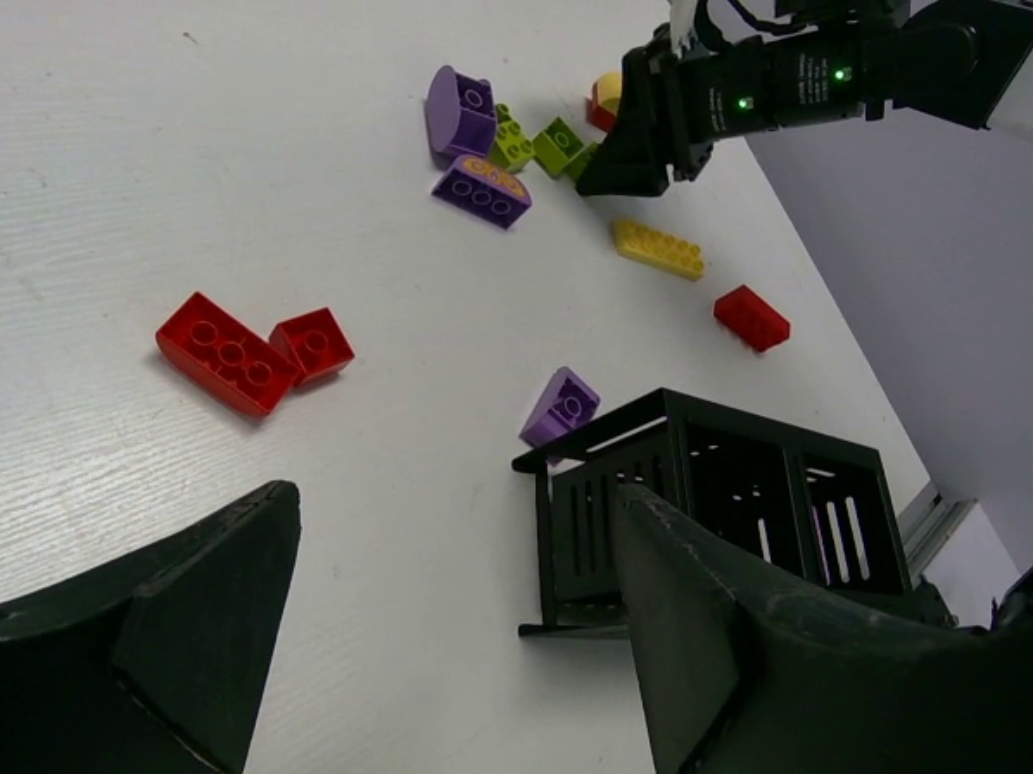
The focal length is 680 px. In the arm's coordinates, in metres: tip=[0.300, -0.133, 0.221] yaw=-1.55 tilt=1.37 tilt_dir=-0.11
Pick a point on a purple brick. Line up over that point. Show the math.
Purple brick: at (474, 185)
Going straight down, the gripper lands at: (226, 626)
Error right in the picture: about 0.109 m
Error up in the picture: about 0.298 m
Picture right, in the arm's axes = (cos(yaw), sin(yaw)) = (cos(-1.55), sin(-1.55)) = (0.021, -1.000)
Picture up, in the arm's axes = (-sin(yaw), cos(yaw)) = (1.000, 0.021)
Move = error right * picture right + error up * picture up = 0.109 * (0.021, -1.000) + 0.298 * (1.000, 0.021) = (0.300, -0.103) m
Goal = tip + move = (0.300, -0.133) + (0.300, -0.103) = (0.600, -0.236) m
Length of the move = sqrt(0.300^2 + (-0.103)^2) = 0.317 m
Lined up before the move (within 0.02 m)? 0.317 >= 0.02, so no
